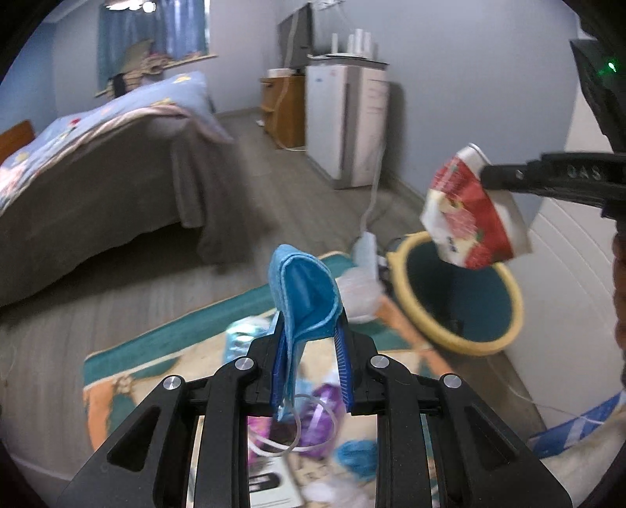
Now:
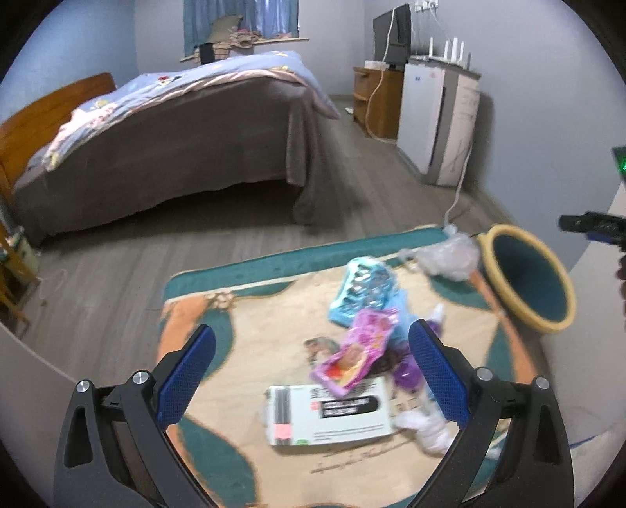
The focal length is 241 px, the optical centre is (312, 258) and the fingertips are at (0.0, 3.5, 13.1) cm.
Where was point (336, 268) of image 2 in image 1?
[219, 335]
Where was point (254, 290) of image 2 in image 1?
[147, 371]
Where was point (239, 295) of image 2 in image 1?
[136, 378]
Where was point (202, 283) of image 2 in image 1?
[107, 367]
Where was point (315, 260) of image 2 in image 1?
[199, 329]
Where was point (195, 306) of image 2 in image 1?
[105, 392]
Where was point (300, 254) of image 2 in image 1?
[181, 323]
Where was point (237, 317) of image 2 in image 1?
[139, 401]
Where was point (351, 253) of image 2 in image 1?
[234, 313]
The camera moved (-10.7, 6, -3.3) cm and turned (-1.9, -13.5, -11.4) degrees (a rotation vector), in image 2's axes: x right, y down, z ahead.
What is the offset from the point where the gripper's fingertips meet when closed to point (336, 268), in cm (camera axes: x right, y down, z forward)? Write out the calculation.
Same point in image 1: (219, 335)
Lens distortion: too large to triangulate
Depth by eye ≈ 36.1 cm
Right of the camera = (x − centre x) × depth / focal length = (336 − 312) × 36.1 / 241 = 3.6 cm
Down from the camera = (y − centre y) × depth / focal length = (268 − 258) × 36.1 / 241 = 1.5 cm
From the fingertips = (right, down, depth) − fingertips = (3.6, 1.5, 36.1) − (0.0, 3.5, 13.1) = (3.6, -2.0, 23.0) cm
Would closing now pinch that exact spot? no
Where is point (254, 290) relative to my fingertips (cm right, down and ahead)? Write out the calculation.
Same point in image 1: (147, 371)
Lens distortion: too large to triangulate
Depth by eye ≈ 33.6 cm
Right of the camera ≈ -8.4 cm
Down from the camera ≈ 4.6 cm
From the fingertips = (right, down, depth) − fingertips = (-8.4, 4.6, 33.6) − (0.0, 3.5, 13.1) = (-8.4, 1.1, 20.5) cm
Would closing now pinch that exact spot? no
